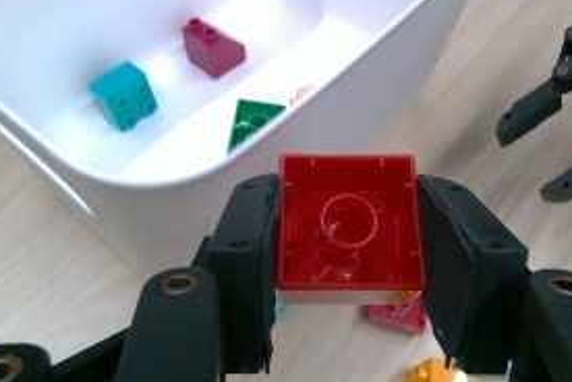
Which way, left or right, is the wrong direction to pan the camera to centre the teal studded brick at (123, 92)? Answer: right
After a vertical flip (top swapped with bottom), which half of the image would the teal studded brick at (123, 92) be in, right or left? Answer: left
